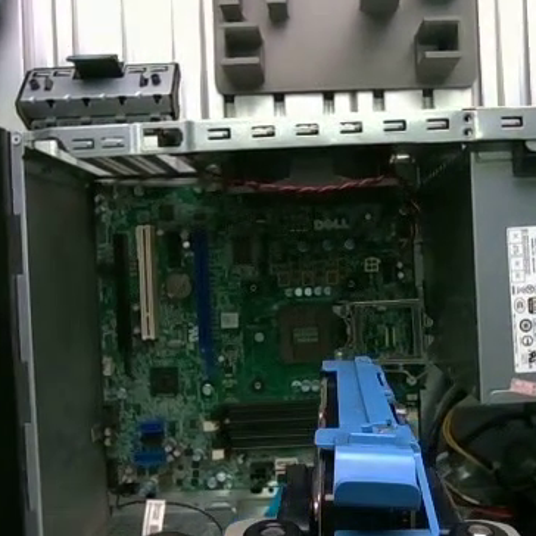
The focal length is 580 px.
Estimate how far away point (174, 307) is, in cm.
44.6
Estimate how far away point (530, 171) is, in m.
0.309
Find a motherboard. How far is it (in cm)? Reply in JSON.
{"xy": [234, 287], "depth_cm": 44.8}
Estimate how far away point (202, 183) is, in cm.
44.4
